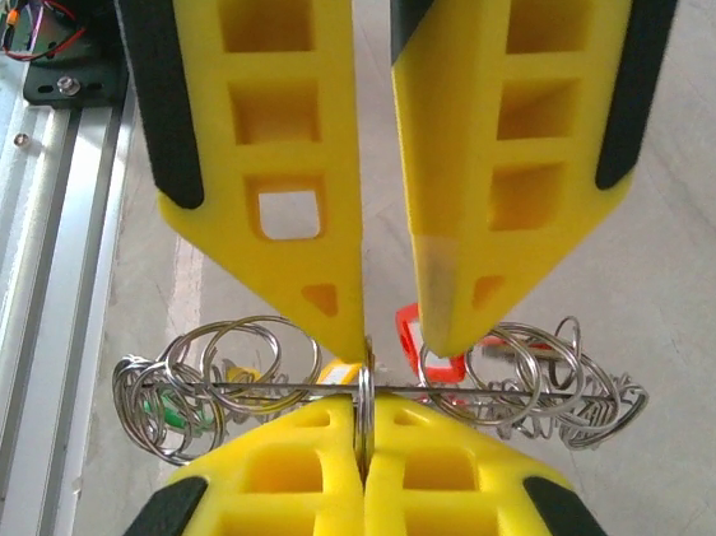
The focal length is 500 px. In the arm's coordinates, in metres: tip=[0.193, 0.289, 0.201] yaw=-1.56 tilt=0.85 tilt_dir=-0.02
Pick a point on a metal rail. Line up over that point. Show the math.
Metal rail: at (31, 284)
Spot straight below the gripper: (353, 438)
Error right in the image ≈ -0.198 m
Error up in the image ≈ 0.088 m
Image right, in the arm's axes = (cos(yaw), sin(yaw)) = (cos(-1.56), sin(-1.56)) = (0.011, -1.000)
Image up, in the arm's axes = (-sin(yaw), cos(yaw)) = (1.000, 0.011)
Move = error right · image right + error up · image up = -0.198 · (0.011, -1.000) + 0.088 · (1.000, 0.011) = (0.086, 0.199) m
New position = tip + move = (0.193, 0.289) + (0.086, 0.199) = (0.279, 0.488) m
Length of the move = √(0.086² + 0.199²) = 0.217 m
Lined up already (within 0.02 m)? 0.217 ≥ 0.02, so no
